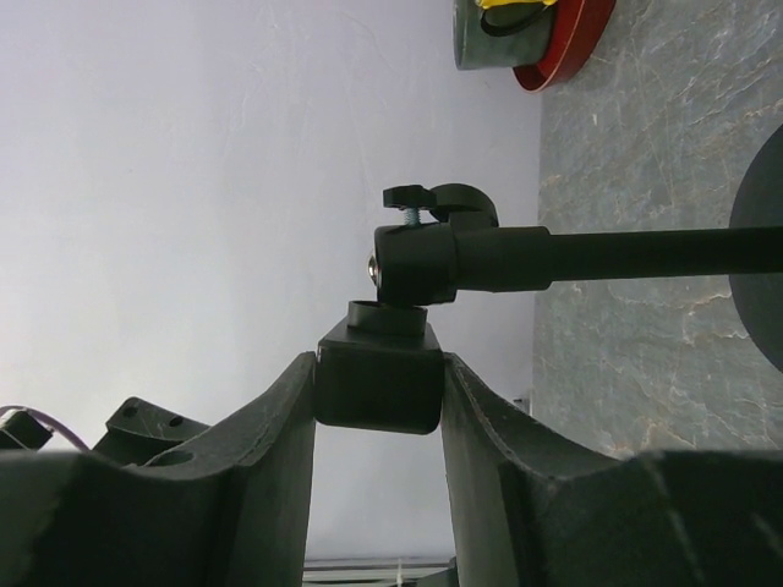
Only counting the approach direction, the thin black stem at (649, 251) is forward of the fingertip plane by 22 millimetres.
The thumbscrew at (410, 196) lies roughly 55 millimetres from the fingertips.
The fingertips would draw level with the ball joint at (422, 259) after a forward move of 20 millimetres.
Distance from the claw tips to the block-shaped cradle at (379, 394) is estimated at 19 millimetres.
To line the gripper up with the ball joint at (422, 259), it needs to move 12 millimetres to the right.
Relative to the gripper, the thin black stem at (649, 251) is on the right.
